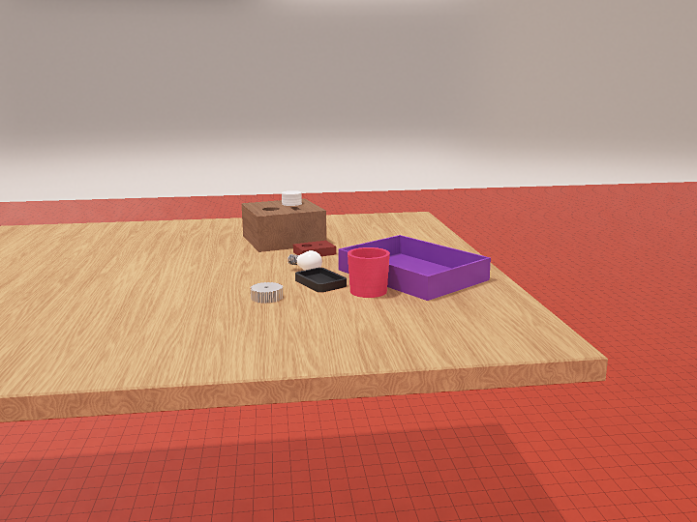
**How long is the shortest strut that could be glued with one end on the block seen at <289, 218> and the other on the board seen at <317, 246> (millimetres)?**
22

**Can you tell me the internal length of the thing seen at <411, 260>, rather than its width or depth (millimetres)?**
185

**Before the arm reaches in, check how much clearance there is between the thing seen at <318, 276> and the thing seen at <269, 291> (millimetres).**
47

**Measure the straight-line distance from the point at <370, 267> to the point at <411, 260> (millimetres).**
195

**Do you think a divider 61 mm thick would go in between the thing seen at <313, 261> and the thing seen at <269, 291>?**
yes

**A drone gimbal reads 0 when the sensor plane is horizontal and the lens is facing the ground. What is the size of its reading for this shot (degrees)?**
74

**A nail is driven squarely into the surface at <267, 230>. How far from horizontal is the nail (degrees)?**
0

